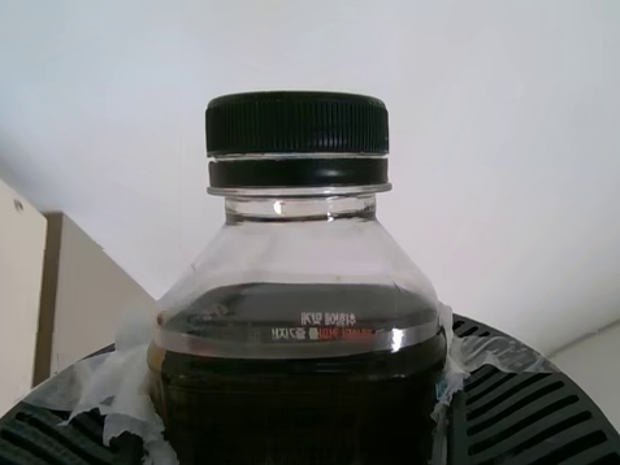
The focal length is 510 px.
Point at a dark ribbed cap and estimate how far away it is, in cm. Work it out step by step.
Location: (277, 129)
Opposite edges: (296, 92), (298, 184)
Size in the image = √((298 − 296)² + (184 − 92)²) = 92 px
Physical size ≈ 1.6 cm
Distance = focal length × physical size ÷ size in the image = 510 × 1.6 ÷ 92 = 8.9 cm
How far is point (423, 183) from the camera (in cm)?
81.4
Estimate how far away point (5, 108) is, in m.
0.635
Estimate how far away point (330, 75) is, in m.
0.624
